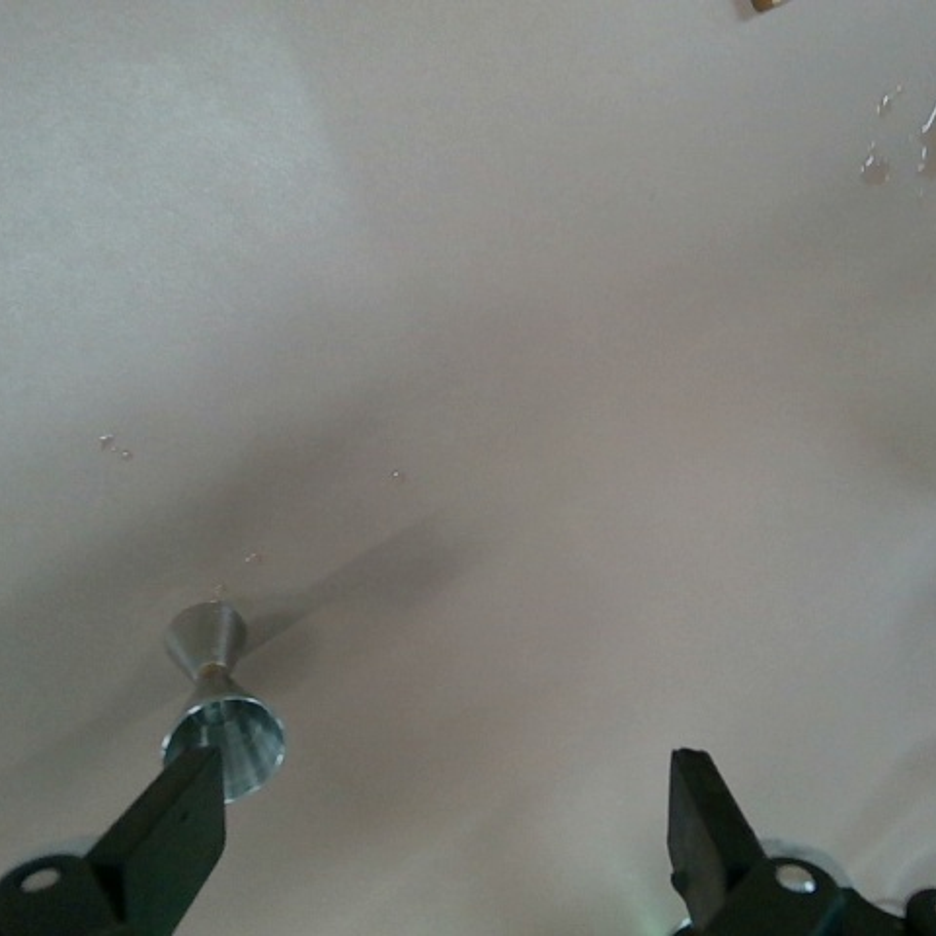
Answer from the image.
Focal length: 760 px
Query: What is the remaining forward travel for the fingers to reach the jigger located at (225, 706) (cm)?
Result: 14.2
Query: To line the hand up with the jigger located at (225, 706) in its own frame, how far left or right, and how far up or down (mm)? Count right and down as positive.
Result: -103, 45
